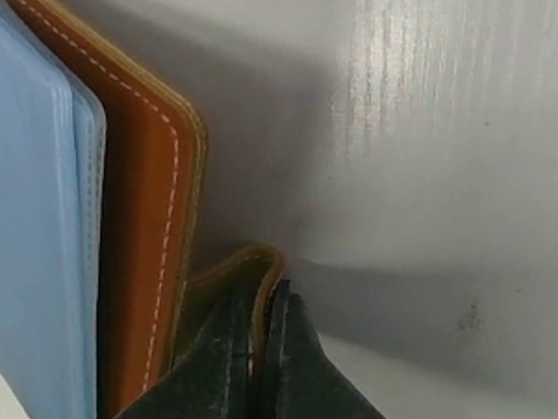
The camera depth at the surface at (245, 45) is 0.13 m.
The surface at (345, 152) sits 0.13 m from the camera.
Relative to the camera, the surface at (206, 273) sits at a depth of 0.15 m.
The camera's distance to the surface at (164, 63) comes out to 0.14 m.
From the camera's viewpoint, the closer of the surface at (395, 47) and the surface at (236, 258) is the surface at (395, 47).
